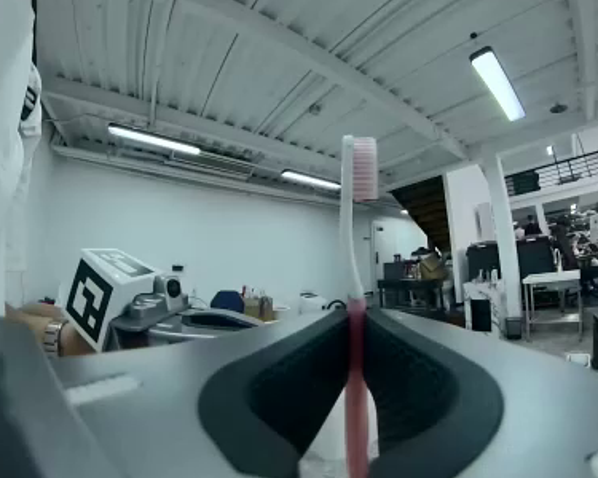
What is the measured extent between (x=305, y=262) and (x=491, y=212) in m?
4.037

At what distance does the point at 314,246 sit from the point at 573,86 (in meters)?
5.282

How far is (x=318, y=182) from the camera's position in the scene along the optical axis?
4.010m

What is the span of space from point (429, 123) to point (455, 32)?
4.374 ft

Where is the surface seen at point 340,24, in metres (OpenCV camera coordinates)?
(0.225, -1.593, 1.364)

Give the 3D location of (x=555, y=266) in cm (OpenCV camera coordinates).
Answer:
(344.6, 57.0, 218.1)

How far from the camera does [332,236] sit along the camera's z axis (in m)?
5.708

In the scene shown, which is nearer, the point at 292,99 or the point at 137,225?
the point at 292,99

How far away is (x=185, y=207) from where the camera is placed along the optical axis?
430.7 cm

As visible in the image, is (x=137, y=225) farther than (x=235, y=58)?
Yes

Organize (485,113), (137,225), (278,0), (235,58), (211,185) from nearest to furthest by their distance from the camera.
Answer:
(278,0)
(235,58)
(485,113)
(137,225)
(211,185)

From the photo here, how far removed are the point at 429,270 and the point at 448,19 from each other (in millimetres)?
3489

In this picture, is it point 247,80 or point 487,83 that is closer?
point 487,83

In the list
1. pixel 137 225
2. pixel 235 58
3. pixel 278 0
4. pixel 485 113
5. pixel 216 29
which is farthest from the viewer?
pixel 137 225

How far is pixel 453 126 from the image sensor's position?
2513 mm

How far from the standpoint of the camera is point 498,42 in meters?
1.117

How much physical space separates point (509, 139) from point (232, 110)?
384.7cm

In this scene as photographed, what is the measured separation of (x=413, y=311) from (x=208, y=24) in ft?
14.573

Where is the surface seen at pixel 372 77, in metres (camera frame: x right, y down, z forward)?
(0.636, -1.531, 1.884)

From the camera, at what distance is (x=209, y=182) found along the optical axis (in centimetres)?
411.5

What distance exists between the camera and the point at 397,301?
4181 mm

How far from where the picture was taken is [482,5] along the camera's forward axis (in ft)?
2.865

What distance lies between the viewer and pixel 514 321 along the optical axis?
7.576 feet
